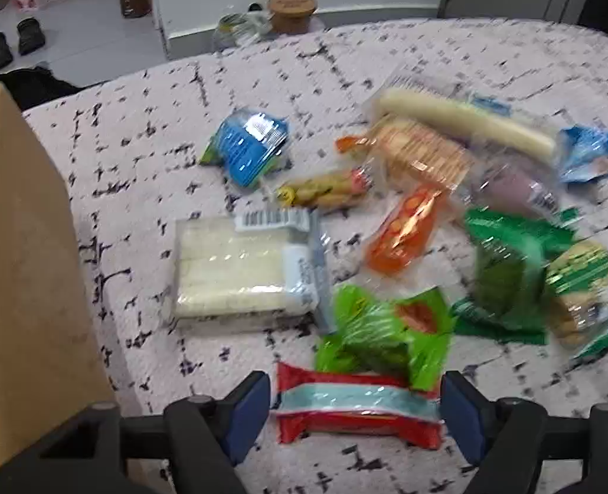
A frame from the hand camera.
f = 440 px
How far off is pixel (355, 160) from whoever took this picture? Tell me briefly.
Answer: The range from the camera to pixel (355, 160) is 249 millimeters.
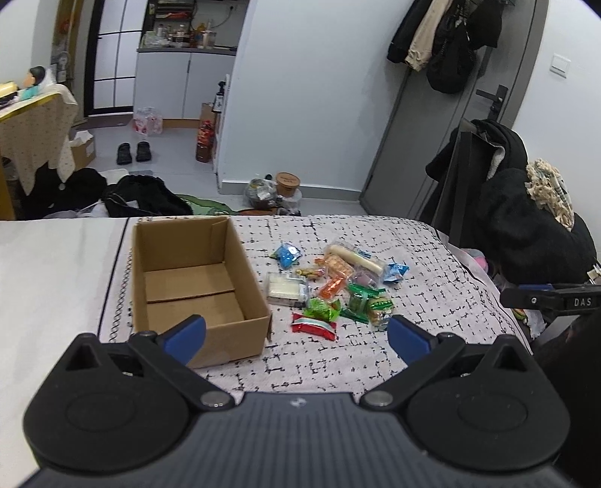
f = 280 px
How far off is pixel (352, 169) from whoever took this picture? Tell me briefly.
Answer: The range from the camera to pixel (352, 169) is 1714 millimeters.
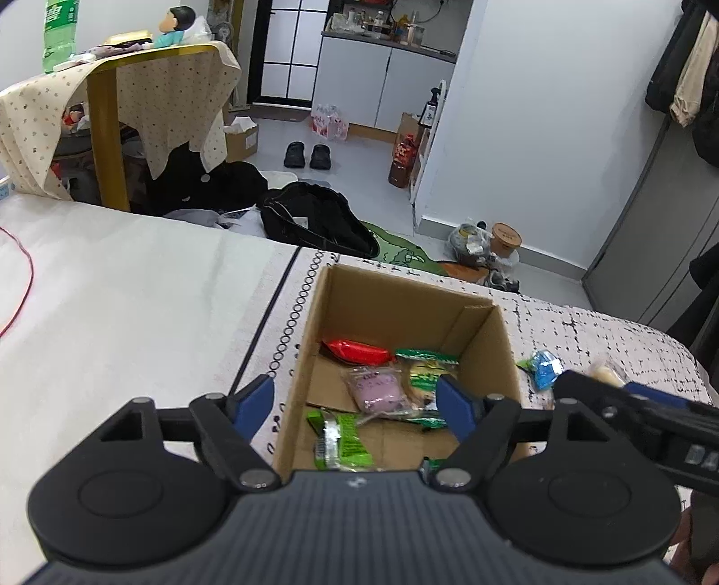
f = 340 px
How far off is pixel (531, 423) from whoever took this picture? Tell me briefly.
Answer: The range from the camera to pixel (531, 423) is 86 millimeters.
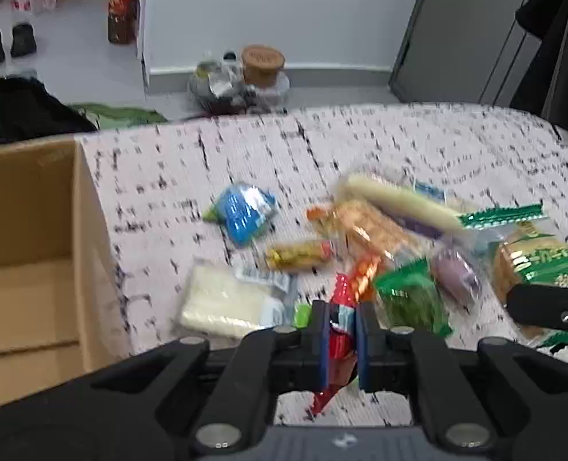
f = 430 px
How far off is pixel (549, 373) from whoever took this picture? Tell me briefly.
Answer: The range from the camera to pixel (549, 373) is 73 millimeters.
